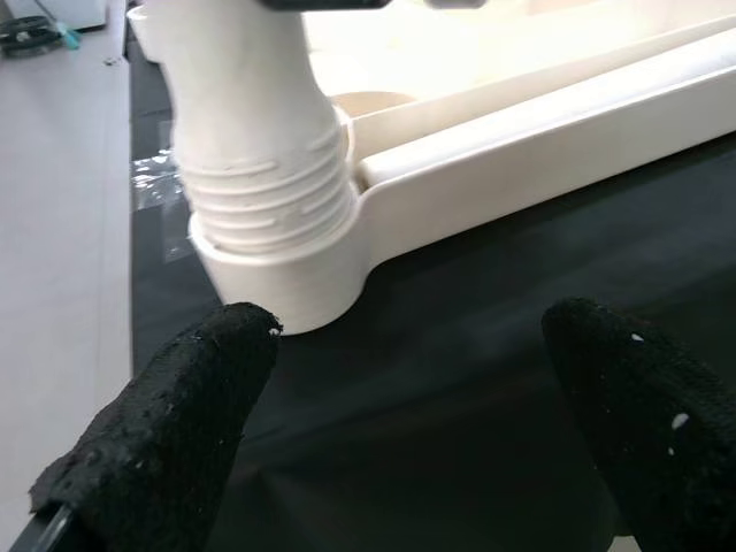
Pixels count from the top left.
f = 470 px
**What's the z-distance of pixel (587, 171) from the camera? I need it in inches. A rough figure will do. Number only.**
9

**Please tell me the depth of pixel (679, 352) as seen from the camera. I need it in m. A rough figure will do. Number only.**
0.07

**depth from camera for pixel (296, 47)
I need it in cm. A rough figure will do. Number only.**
13

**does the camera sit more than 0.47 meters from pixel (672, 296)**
no

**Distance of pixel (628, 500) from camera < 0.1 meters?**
yes

